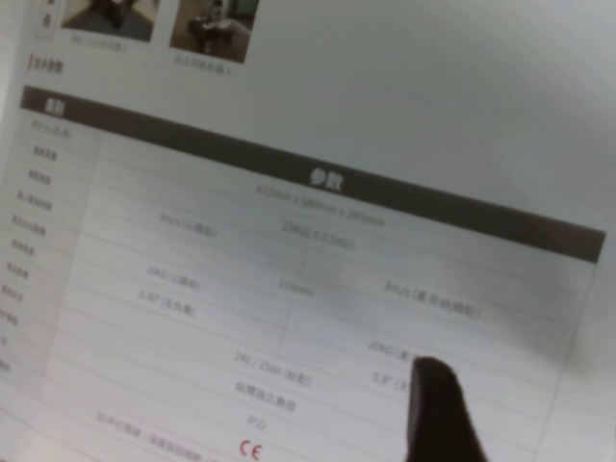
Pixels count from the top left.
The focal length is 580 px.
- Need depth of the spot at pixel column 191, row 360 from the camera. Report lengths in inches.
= 7.3
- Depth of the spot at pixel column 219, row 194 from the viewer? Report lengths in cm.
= 18.1
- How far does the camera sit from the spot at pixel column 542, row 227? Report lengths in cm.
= 15.1
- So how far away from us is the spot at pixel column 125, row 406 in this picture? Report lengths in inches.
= 7.6
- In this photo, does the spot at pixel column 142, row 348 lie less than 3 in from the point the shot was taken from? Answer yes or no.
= No
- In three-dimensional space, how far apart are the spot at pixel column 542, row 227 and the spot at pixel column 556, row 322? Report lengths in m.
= 0.025
